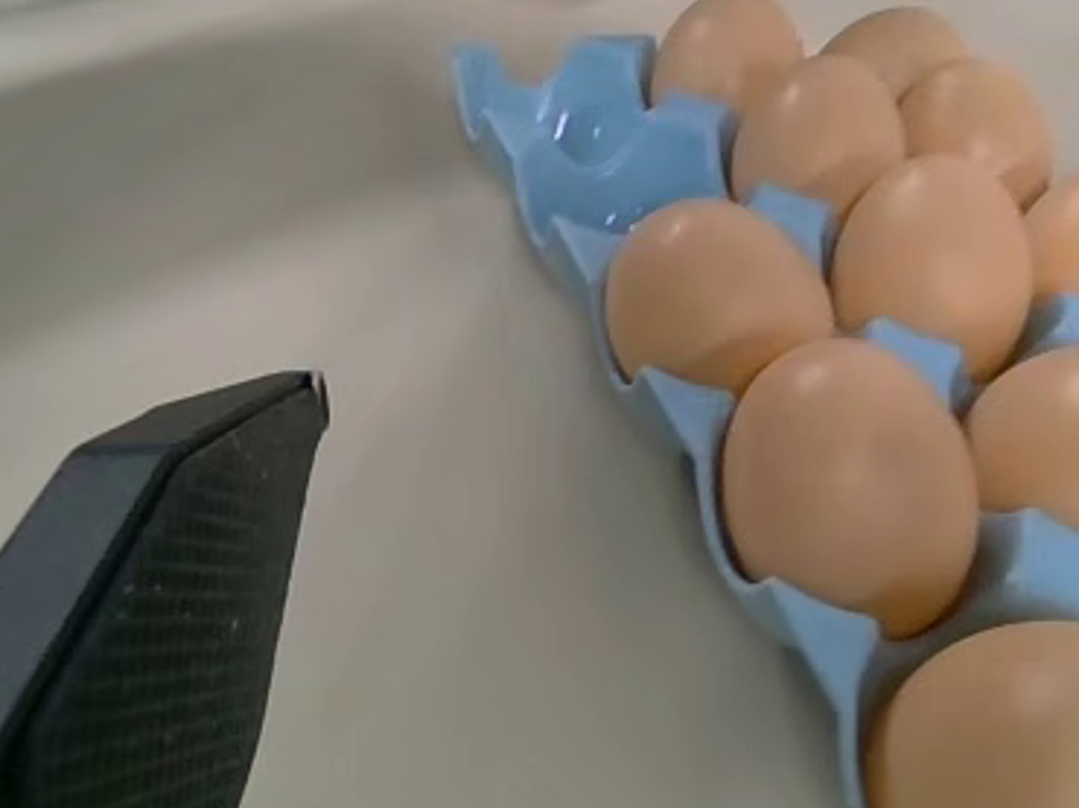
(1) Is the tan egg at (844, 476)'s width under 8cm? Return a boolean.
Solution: true
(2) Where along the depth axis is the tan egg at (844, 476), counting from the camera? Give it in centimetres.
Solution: Approximately 19.0cm.
